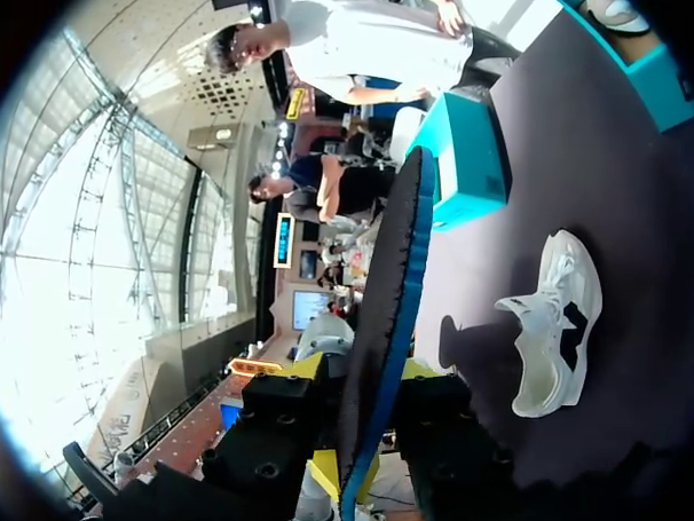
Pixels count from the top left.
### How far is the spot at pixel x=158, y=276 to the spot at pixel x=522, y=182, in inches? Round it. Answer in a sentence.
Measured in 3D, the distance from the spot at pixel x=158, y=276 to the spot at pixel x=522, y=182 is 230 in.

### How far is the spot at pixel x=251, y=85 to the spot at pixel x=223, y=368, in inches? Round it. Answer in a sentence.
Measured in 3D, the distance from the spot at pixel x=251, y=85 to the spot at pixel x=223, y=368 is 282 in.

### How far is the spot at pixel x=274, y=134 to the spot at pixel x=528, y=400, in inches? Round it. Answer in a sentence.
Measured in 3D, the distance from the spot at pixel x=274, y=134 to the spot at pixel x=528, y=400 is 270 in.

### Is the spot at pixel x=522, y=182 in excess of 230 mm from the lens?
Yes

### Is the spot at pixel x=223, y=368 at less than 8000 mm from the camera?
Yes

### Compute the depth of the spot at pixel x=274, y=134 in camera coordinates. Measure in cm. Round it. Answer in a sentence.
The camera sees the spot at pixel x=274, y=134 at a depth of 565 cm.

